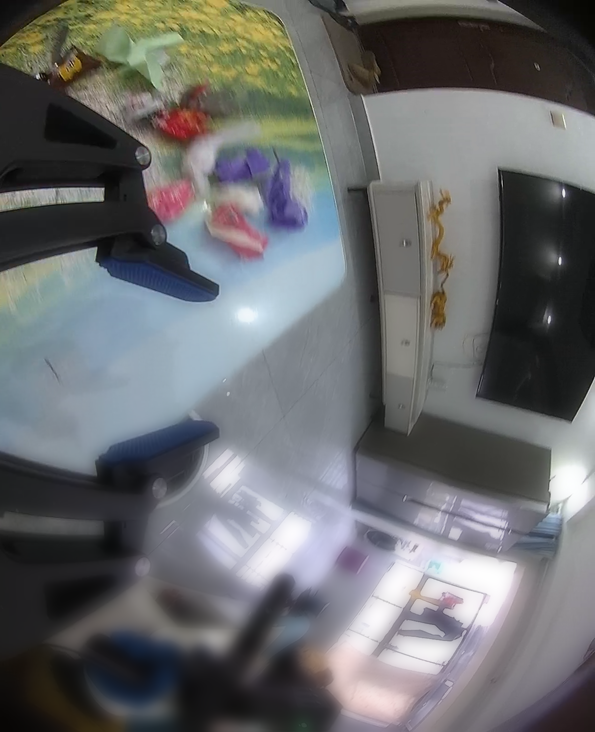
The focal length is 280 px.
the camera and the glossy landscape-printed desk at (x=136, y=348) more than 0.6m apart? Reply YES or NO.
NO
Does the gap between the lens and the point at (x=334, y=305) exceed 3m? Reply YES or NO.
NO
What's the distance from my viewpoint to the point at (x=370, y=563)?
Around 3.13m
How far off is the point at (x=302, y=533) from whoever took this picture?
Around 1.89m
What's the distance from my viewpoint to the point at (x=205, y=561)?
Around 1.08m
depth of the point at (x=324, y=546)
Around 2.49m
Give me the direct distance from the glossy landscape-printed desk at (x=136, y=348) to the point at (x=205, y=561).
Around 1.32m
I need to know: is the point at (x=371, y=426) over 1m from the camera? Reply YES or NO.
YES
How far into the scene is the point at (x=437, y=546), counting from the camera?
Around 2.11m
